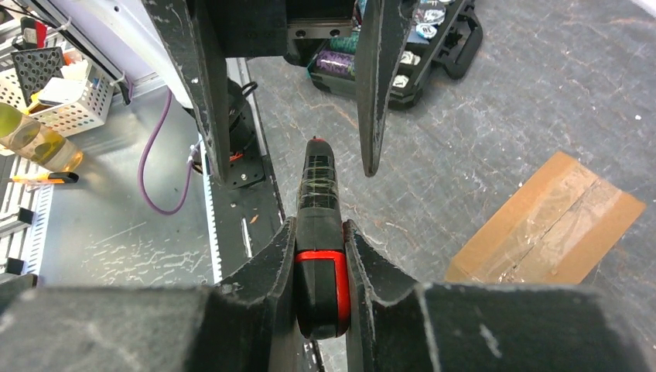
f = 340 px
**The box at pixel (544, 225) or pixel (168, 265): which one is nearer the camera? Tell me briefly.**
It looks like the box at pixel (544, 225) is nearer.

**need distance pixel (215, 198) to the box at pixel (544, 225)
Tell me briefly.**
Roughly 19.3 inches.

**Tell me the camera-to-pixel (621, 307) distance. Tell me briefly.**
Roughly 15.4 inches from the viewpoint.

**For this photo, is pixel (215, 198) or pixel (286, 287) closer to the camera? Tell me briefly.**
It's pixel (286, 287).

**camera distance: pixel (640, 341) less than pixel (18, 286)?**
yes

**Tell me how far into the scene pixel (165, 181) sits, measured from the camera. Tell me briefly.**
Maybe 25.2 inches.

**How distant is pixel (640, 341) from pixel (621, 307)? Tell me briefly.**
It's about 1.4 inches.

